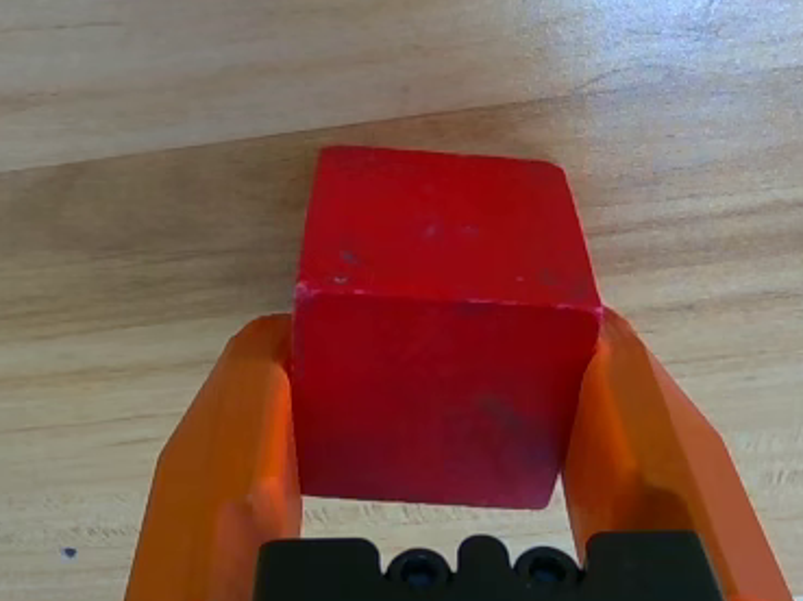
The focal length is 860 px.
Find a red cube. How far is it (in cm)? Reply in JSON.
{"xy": [449, 308], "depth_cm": 11.4}
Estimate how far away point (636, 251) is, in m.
0.152
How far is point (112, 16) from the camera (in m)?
0.130
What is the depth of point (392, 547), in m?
0.203
